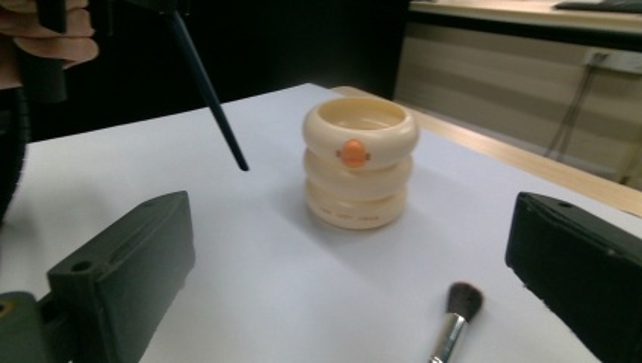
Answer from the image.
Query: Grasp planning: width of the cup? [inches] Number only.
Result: 4
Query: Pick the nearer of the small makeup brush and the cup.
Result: small makeup brush
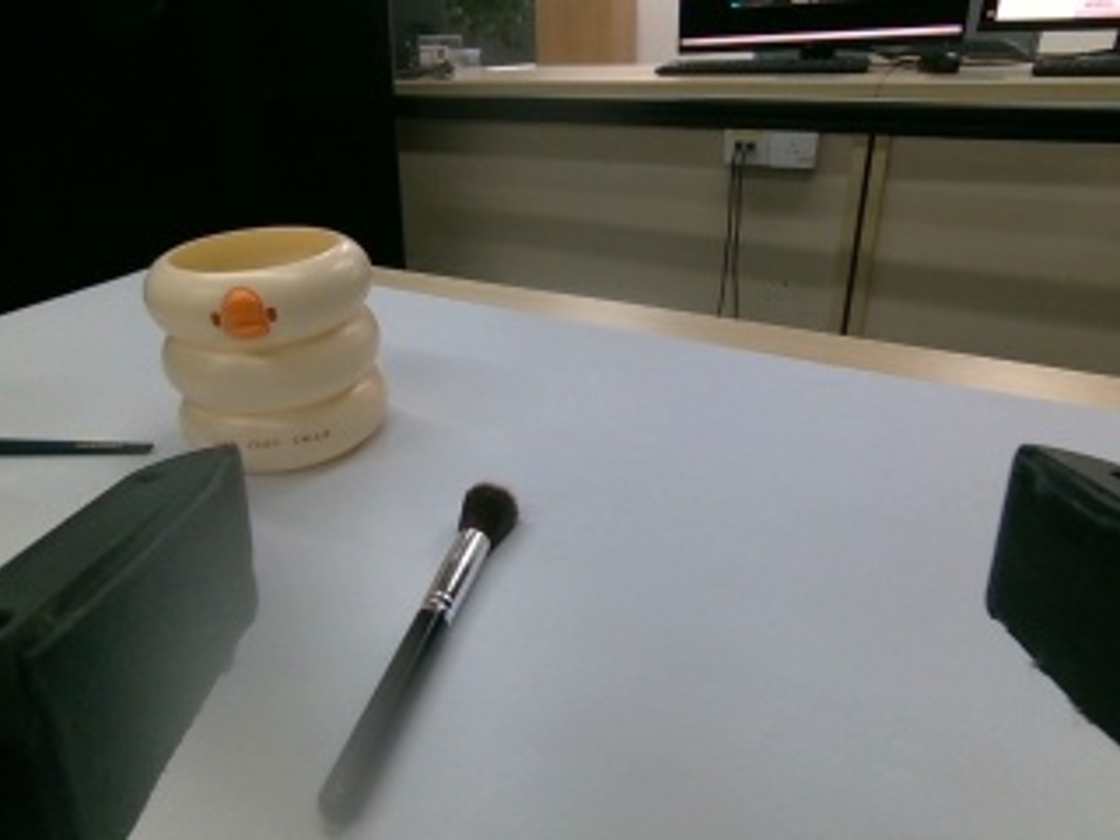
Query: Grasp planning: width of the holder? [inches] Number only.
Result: 4
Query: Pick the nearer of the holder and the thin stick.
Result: holder
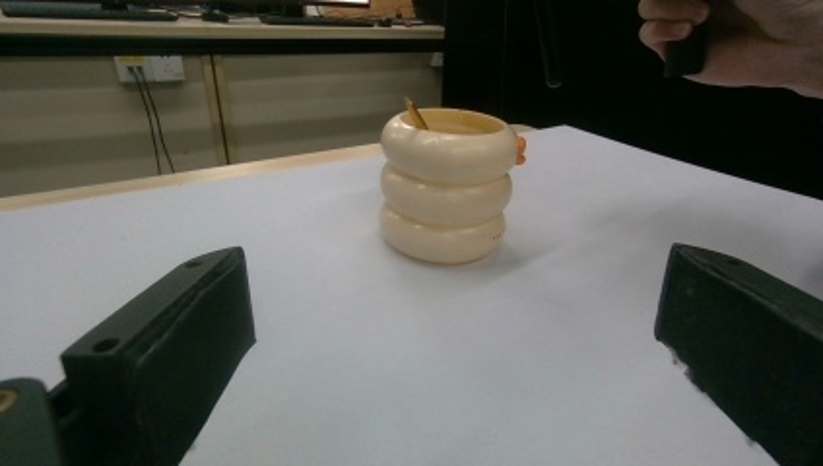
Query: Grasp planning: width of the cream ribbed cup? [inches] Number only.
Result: 4
